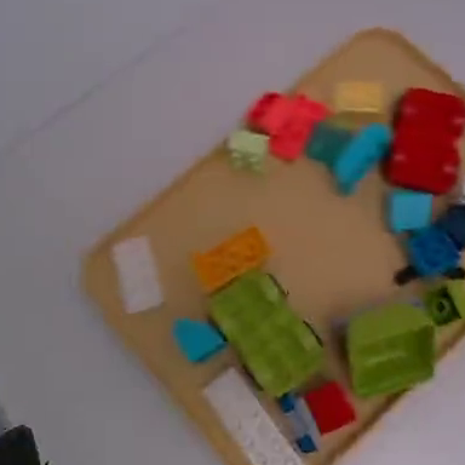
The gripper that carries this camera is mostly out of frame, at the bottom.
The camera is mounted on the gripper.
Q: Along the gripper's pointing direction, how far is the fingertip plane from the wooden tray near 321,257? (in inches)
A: 12.1 inches.
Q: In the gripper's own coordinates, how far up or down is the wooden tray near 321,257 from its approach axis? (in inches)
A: Down: 3.6 inches.
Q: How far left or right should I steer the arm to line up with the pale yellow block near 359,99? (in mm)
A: Right: 82 millimeters.
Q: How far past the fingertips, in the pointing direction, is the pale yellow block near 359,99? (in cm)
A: 38.8 centimeters.
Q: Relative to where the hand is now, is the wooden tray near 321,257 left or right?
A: Right.
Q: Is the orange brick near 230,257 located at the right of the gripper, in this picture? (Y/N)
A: N.
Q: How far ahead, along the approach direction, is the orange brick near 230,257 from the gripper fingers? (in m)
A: 0.289 meters.
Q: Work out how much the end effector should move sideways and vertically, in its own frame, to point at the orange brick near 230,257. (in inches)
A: Left: 1.2 inches, then down: 3.3 inches.
